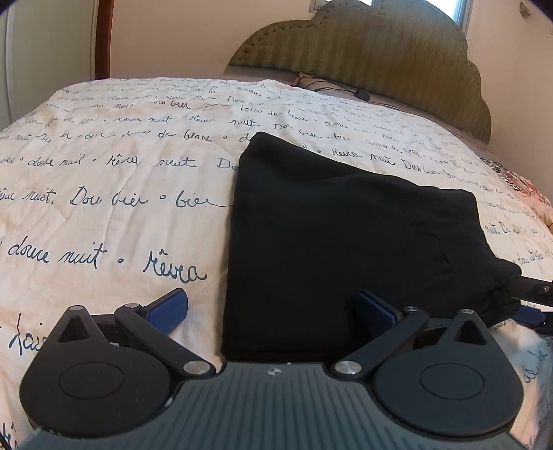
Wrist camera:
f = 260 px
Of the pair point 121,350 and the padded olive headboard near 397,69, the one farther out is the padded olive headboard near 397,69.
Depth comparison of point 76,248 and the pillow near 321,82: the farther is the pillow near 321,82.
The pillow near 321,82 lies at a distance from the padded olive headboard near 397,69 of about 580 millimetres.
